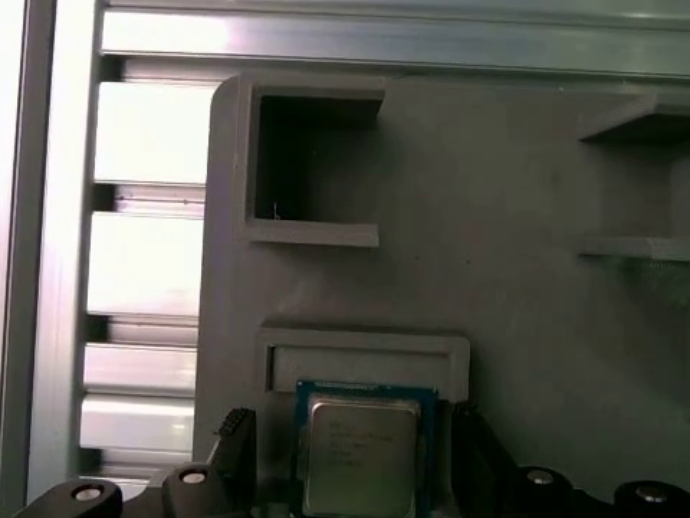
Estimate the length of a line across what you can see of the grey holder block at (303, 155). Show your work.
Actual size ≈ 3.8 cm
Opposite edges: (301, 243), (306, 75)
Size in pixels = sqrt((306 - 301)^2 + (243 - 75)^2) = 168 px
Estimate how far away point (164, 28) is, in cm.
17.5
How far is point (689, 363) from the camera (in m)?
0.162
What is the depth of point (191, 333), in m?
0.173
